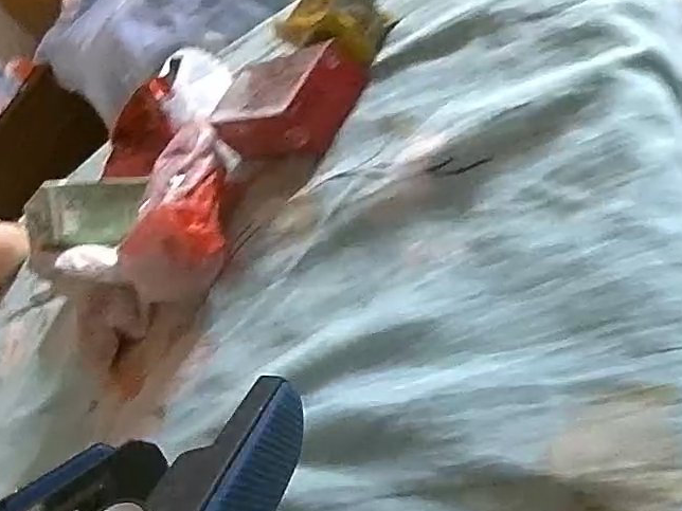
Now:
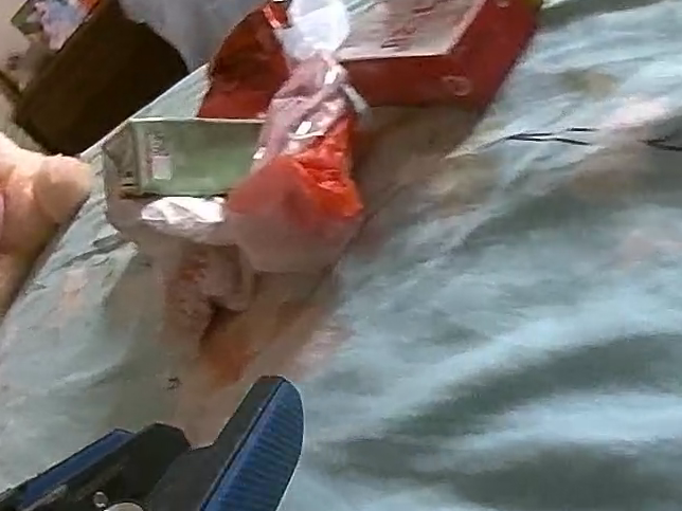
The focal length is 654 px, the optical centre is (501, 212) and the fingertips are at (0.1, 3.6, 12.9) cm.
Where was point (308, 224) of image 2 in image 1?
[182, 261]
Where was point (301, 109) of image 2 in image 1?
[177, 166]
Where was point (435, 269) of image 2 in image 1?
[278, 288]
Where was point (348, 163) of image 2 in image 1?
[217, 208]
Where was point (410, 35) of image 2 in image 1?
[263, 98]
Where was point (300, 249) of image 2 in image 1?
[179, 281]
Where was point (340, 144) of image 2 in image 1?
[209, 193]
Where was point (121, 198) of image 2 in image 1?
[40, 250]
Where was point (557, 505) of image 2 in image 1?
[343, 458]
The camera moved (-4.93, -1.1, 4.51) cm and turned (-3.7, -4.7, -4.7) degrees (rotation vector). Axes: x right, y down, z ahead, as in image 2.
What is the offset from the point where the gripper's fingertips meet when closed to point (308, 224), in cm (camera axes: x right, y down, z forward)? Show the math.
Match in image 1: (182, 261)
Lens distortion: too large to triangulate
Depth by eye ≈ 22.7 cm
Right of the camera ≈ -6.9 cm
Down from the camera ≈ 0.4 cm
From the fingertips = (right, down, depth) - fingertips = (-6.9, 0.4, 22.7) - (0.1, 3.6, 12.9) = (-7.0, -3.2, 9.8) cm
Between the fingers? no
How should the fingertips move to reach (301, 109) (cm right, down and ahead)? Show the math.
Match in image 1: (177, 166)
Lens distortion: too large to triangulate
Depth by eye ≈ 25.3 cm
Right of the camera ≈ -8.1 cm
Down from the camera ≈ -4.2 cm
From the fingertips = (right, down, depth) - fingertips = (-8.1, -4.2, 25.3) - (0.1, 3.6, 12.9) = (-8.2, -7.8, 12.4) cm
Between the fingers? no
